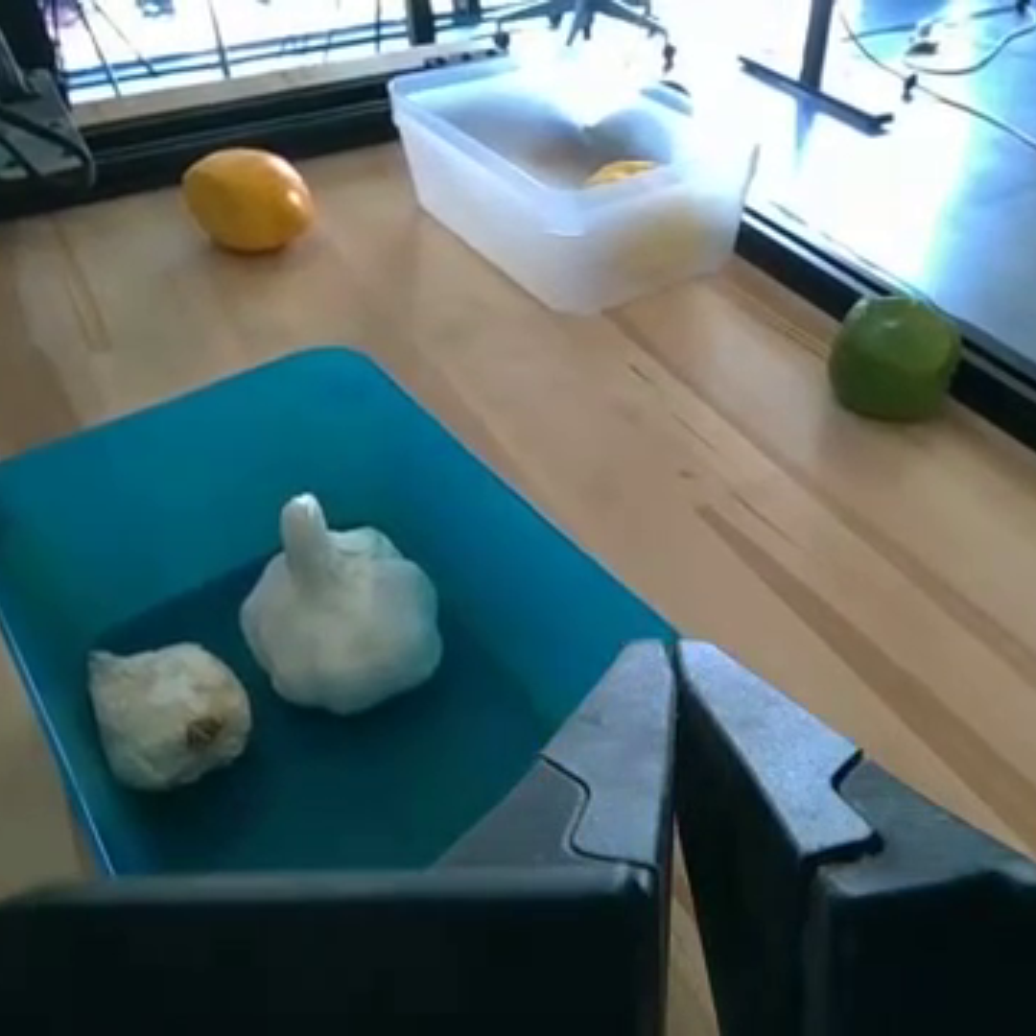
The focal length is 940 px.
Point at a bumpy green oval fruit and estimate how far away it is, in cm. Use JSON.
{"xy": [896, 358], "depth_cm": 37.2}
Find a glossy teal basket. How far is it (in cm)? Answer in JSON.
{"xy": [113, 528], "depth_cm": 28.7}
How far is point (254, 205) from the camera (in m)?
0.474
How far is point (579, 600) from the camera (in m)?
0.247
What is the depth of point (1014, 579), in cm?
32.4
